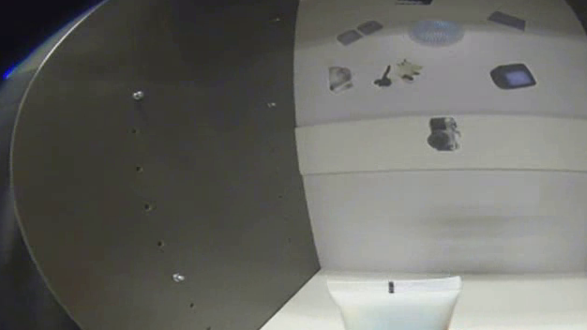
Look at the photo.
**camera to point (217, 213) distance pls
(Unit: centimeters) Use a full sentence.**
Point (217, 213) is at a depth of 25.6cm.

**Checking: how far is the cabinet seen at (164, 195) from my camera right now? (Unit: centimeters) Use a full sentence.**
The cabinet seen at (164, 195) sits 21.4cm from the camera.

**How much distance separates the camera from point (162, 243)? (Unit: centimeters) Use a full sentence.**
The z-distance from the camera to point (162, 243) is 20.3cm.

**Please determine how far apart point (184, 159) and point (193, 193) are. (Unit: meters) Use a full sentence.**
Measured point to point, point (184, 159) and point (193, 193) are 0.031m apart.

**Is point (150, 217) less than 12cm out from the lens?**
no

